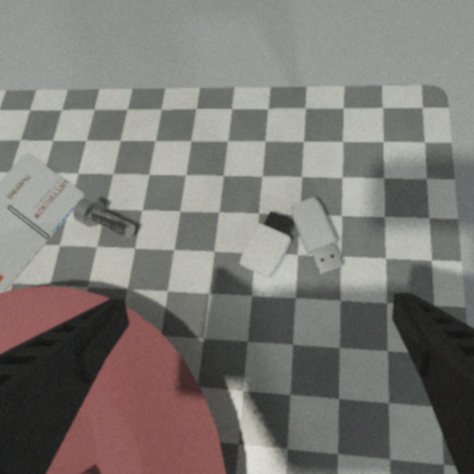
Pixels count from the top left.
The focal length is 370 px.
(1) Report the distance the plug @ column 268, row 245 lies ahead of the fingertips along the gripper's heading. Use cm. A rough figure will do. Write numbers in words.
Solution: seven centimetres
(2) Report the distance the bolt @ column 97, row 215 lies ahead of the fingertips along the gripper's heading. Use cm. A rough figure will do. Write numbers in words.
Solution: nine centimetres
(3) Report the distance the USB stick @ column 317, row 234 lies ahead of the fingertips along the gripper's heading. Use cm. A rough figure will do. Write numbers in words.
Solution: seven centimetres
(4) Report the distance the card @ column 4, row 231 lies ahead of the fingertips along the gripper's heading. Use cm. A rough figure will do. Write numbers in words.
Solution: ten centimetres
